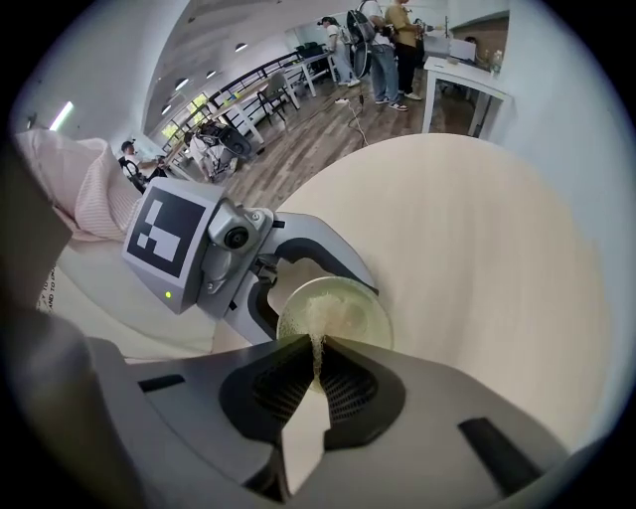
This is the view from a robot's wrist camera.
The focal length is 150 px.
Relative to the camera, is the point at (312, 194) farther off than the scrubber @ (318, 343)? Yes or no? Yes
